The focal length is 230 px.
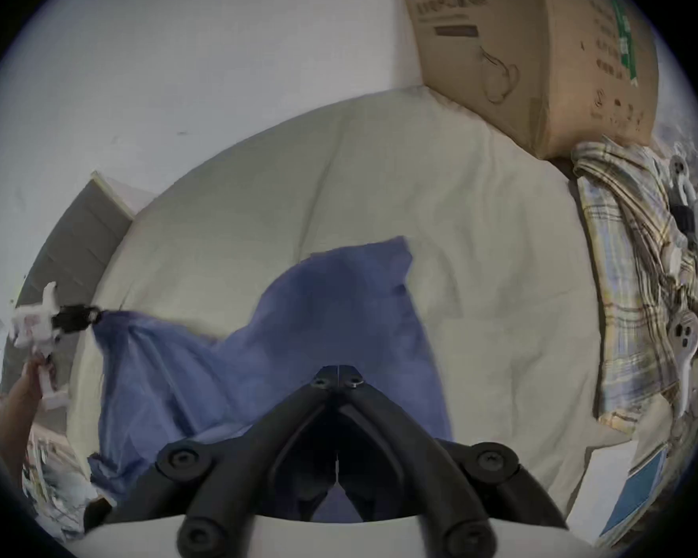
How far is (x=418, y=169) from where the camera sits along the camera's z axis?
294 mm

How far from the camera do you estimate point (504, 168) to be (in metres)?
0.254

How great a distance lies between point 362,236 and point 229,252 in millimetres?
211

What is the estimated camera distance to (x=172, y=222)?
492 millimetres

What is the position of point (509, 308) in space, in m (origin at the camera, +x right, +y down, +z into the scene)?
(0.143, 0.027, 0.167)

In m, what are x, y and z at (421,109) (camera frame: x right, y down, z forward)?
(0.183, -0.411, 0.427)

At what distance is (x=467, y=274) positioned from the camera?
0.641 feet

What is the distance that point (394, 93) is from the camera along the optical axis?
1.821 ft

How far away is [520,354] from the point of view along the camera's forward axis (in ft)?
0.476

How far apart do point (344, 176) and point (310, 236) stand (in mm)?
127

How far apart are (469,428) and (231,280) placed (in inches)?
12.41

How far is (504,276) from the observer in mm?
183

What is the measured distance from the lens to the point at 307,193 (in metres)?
0.334

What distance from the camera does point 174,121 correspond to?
21.61 inches

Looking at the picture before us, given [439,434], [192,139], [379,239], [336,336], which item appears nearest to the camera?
[439,434]

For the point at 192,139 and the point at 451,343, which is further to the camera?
the point at 192,139

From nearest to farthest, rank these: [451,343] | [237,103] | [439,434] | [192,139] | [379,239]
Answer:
[439,434]
[451,343]
[379,239]
[237,103]
[192,139]

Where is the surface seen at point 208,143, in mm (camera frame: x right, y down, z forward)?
(-555, -543, 673)

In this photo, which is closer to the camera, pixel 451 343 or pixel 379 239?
pixel 451 343

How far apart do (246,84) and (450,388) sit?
0.941 m

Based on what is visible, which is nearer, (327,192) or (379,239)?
(379,239)

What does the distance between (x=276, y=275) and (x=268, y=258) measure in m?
0.035

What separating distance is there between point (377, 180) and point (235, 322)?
270mm
